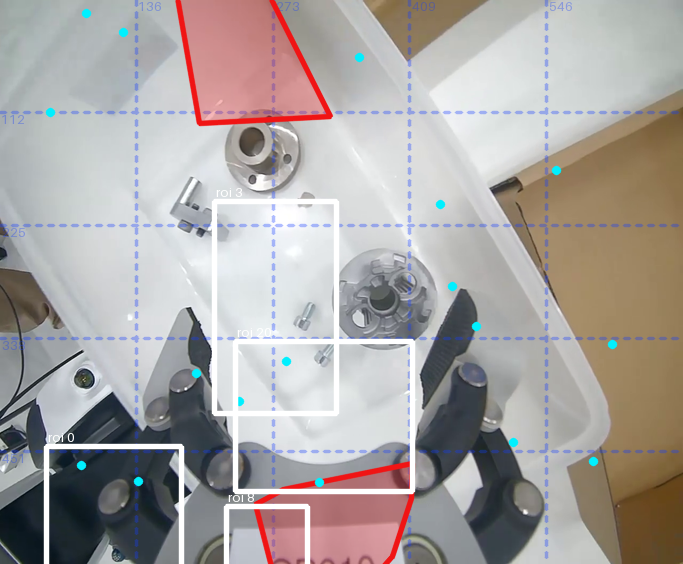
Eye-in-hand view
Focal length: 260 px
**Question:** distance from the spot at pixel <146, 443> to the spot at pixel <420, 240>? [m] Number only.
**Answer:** 0.187

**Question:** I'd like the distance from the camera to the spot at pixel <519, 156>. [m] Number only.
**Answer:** 0.176

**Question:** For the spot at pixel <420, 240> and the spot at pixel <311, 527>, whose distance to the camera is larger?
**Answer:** spot at pixel <420, 240>

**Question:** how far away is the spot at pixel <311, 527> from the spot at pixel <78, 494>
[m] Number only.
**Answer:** 0.763

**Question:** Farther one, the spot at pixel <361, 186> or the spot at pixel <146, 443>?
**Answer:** spot at pixel <361, 186>

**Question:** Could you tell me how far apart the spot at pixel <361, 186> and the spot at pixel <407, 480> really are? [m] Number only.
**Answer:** 0.177

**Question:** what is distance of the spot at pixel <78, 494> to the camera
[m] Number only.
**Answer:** 0.461

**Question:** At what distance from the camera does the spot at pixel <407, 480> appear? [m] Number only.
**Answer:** 0.054

